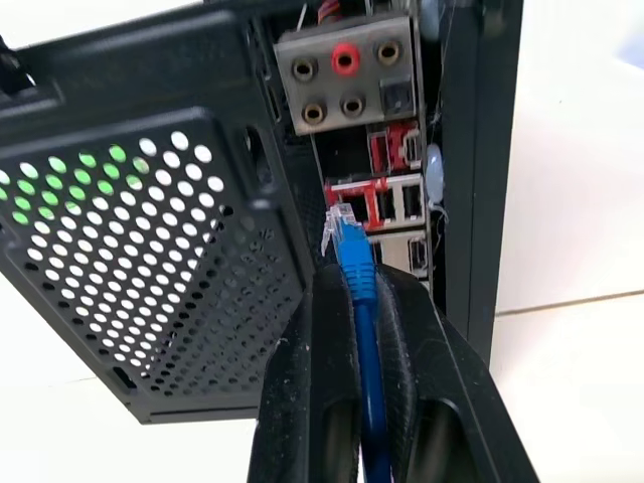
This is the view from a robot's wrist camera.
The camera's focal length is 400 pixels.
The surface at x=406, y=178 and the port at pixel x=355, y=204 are 1.9 cm apart.
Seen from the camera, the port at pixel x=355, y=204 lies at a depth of 13.4 cm.
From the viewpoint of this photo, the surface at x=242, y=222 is 14.0 cm away.
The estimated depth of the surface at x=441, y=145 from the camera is 12.0 cm.
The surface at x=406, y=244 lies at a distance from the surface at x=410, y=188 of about 2.2 cm.
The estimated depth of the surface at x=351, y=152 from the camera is 12.7 cm.
